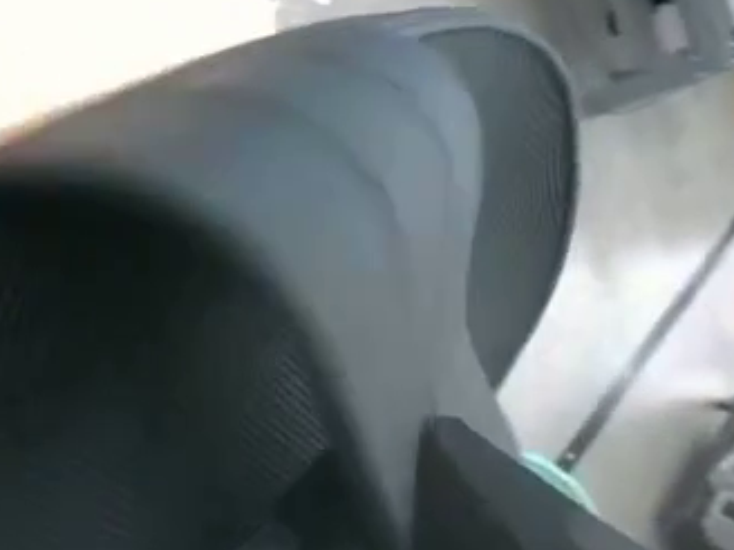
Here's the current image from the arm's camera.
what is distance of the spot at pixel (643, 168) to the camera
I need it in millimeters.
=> Somewhere near 2014 mm.
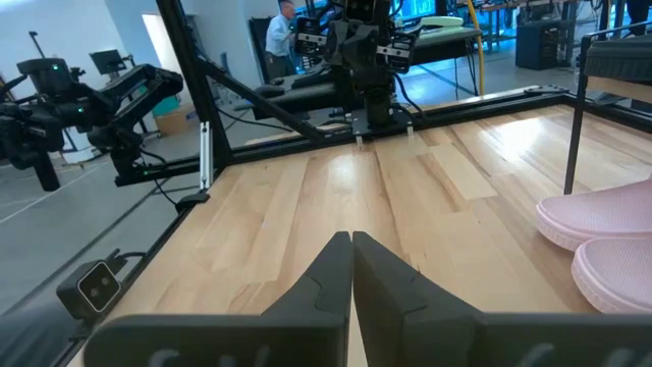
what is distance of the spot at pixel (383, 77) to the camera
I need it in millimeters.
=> Somewhere near 653 mm.
